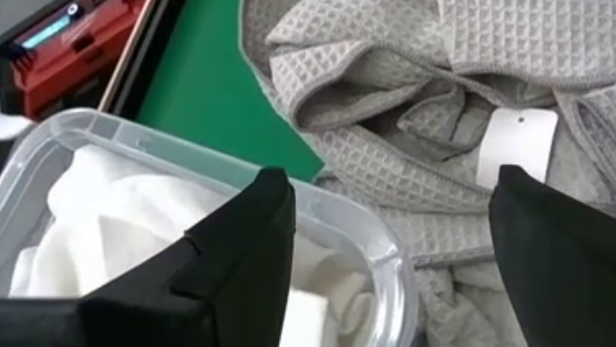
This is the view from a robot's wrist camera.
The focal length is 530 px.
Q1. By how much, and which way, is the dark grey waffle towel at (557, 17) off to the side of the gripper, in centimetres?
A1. right by 10.2

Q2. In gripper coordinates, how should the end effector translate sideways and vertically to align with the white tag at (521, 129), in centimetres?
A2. right by 8.4, then down by 5.4

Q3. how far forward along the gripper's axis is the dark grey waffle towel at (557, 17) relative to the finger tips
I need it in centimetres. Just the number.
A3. 18.1

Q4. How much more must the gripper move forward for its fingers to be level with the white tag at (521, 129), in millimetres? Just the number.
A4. 163

